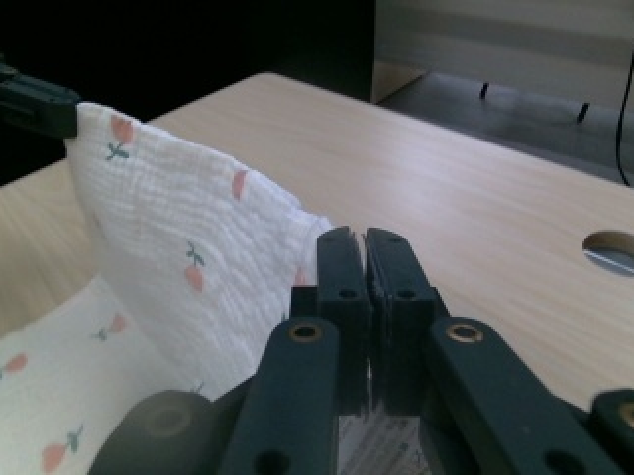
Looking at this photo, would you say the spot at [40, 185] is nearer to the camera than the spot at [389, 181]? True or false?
false
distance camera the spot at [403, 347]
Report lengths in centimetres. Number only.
7.6
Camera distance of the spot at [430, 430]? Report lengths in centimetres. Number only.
7.0
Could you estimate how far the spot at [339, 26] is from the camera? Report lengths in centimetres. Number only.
118.4
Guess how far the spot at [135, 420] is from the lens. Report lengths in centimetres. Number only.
5.5
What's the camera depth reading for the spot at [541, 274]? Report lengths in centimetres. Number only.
30.9
